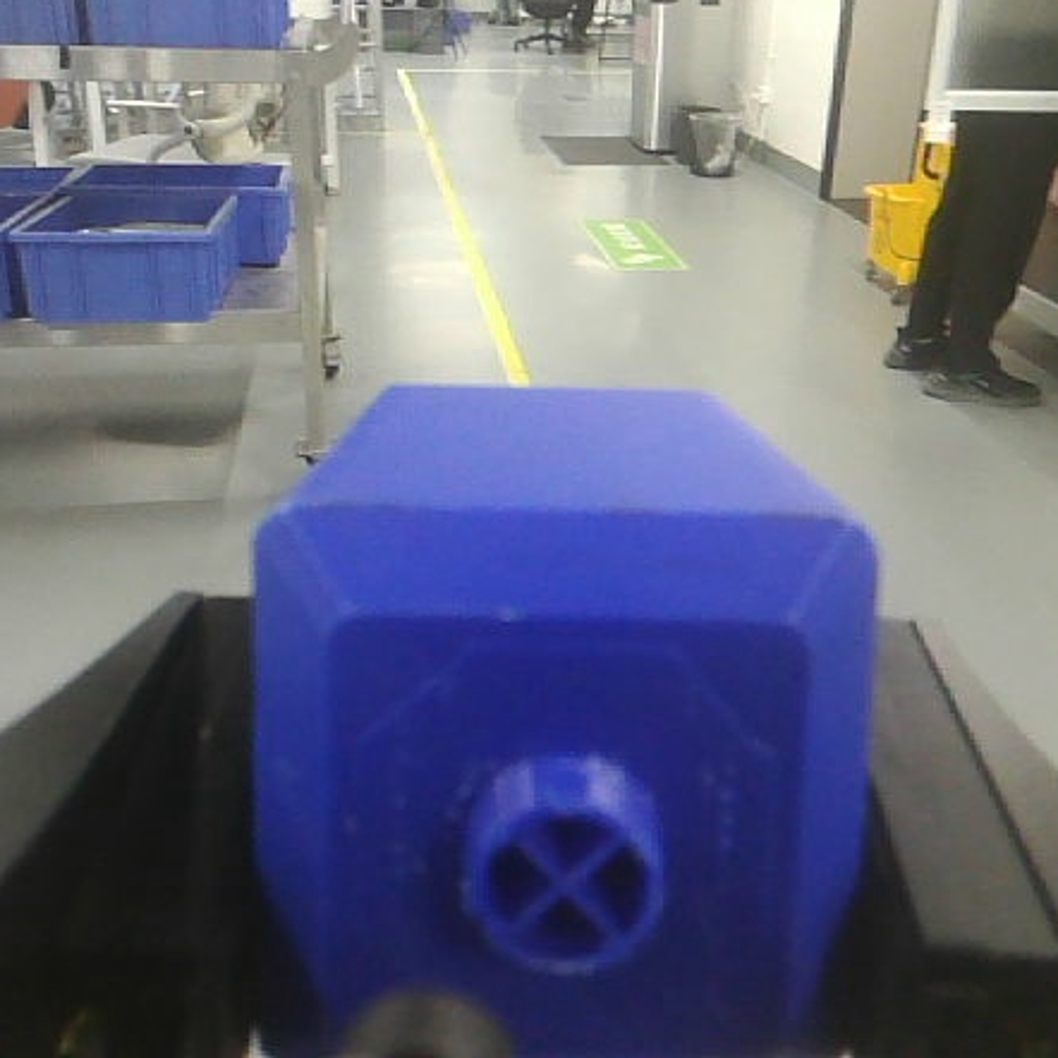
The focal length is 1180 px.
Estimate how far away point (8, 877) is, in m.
0.070
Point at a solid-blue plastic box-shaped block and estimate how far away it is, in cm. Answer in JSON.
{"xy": [566, 621], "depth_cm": 7.5}
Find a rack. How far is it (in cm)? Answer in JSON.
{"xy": [264, 309], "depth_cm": 218.4}
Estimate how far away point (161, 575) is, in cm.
212.6
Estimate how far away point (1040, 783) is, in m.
0.087
